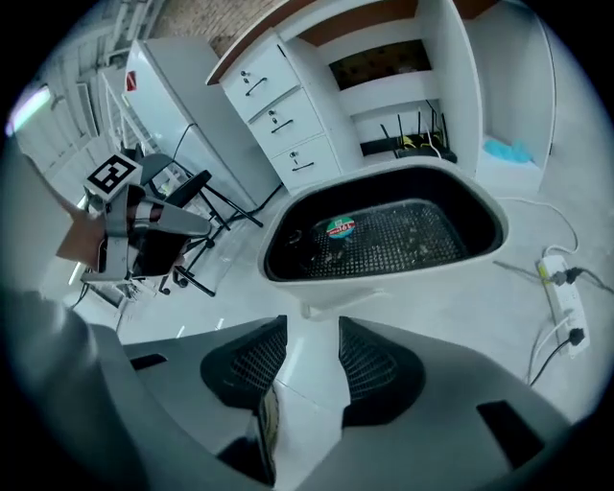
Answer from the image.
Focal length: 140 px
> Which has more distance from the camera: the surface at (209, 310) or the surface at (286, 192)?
the surface at (286, 192)
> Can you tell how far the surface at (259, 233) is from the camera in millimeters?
about 733 mm
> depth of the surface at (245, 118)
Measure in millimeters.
about 467 mm
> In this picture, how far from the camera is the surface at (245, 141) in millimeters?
about 807 mm
